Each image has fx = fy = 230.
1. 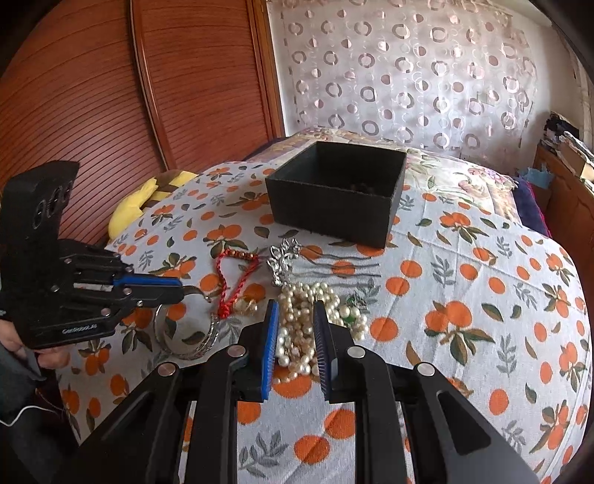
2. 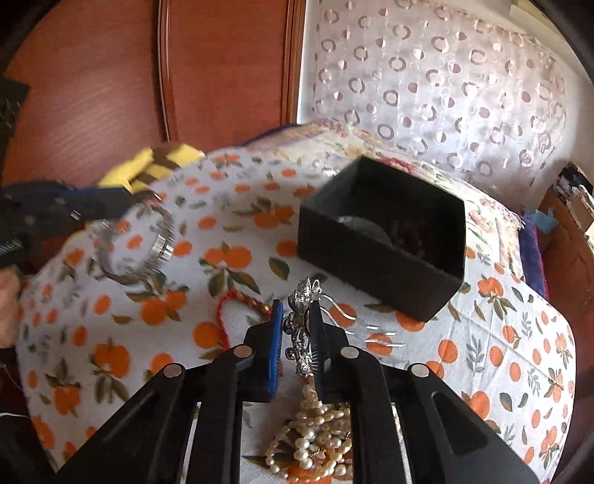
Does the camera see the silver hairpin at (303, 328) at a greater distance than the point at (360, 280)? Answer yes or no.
no
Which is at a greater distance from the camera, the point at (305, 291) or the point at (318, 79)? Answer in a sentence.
Measured from the camera, the farther of the point at (305, 291) and the point at (318, 79) is the point at (318, 79).
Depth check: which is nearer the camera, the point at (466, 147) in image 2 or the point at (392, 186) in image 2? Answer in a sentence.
Of the point at (466, 147) in image 2 and the point at (392, 186) in image 2, the one in front from the camera's view is the point at (392, 186) in image 2.
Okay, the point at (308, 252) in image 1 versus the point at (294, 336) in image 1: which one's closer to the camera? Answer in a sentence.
Comparing how far the point at (308, 252) in image 1 and the point at (294, 336) in image 1 are from the camera, the nearer is the point at (294, 336) in image 1.
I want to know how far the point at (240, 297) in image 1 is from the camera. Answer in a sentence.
As far as I can tell, the point at (240, 297) in image 1 is 7.5 inches from the camera.
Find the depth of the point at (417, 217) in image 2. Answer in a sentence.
The depth of the point at (417, 217) in image 2 is 8.8 inches.
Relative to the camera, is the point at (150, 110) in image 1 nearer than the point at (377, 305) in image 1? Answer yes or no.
no
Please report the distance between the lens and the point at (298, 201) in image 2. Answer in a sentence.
The distance between the lens and the point at (298, 201) in image 2 is 10.2 inches.
